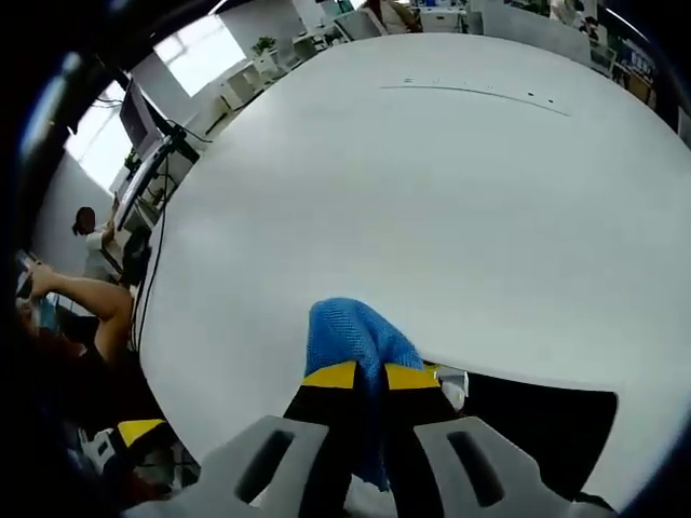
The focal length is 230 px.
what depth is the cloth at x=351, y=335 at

108 mm.

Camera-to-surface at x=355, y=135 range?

239 mm.

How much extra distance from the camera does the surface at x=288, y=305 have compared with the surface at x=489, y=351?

57 mm.

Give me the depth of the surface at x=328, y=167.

225 mm.

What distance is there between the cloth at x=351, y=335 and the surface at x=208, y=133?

4486 mm.

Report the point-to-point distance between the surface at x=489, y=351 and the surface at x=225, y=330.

216 mm.

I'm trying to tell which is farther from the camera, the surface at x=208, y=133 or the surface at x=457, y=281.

The surface at x=208, y=133.

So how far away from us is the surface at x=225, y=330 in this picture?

181 mm.

